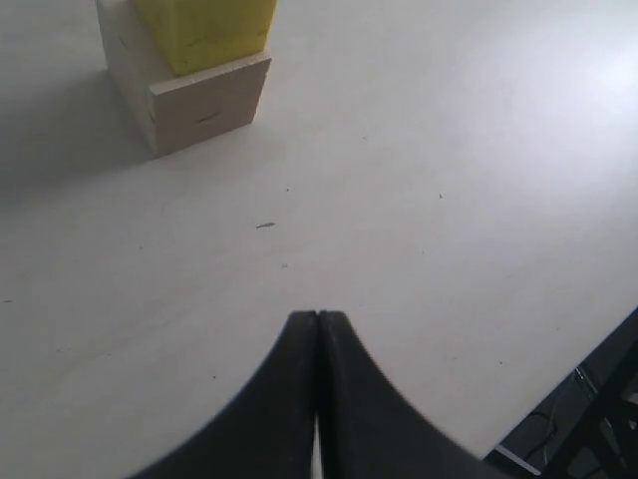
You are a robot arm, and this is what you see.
> Tell me the distance between the camera and the spot at (33,208). Round it. Use a full sentence.
The spot at (33,208) has a depth from the camera of 32cm.
> Of the spot at (32,63) and the spot at (434,455), which sits deeper in the scene? Use a full sentence.
Comparing how far the spot at (32,63) and the spot at (434,455) are from the camera, the farther is the spot at (32,63).
> The spot at (478,74) vs the spot at (195,163): is the first one nearer the camera?
no
> Q: distance between the spot at (434,455) and the spot at (478,74)? Round it. Use a full sentence.
The segment joining the spot at (434,455) and the spot at (478,74) has a length of 46cm.
> Is the spot at (129,184) more than 14cm from where the picture was taken?
yes
